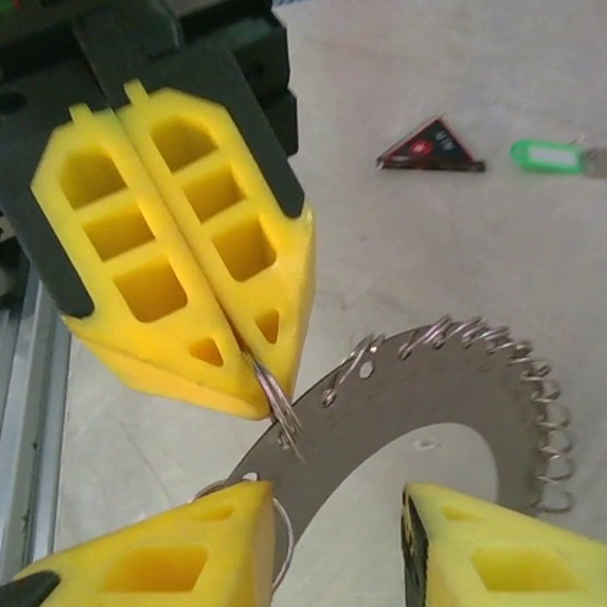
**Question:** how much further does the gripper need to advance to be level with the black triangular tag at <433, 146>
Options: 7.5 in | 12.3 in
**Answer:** 12.3 in

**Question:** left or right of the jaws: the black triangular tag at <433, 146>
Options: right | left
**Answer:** right

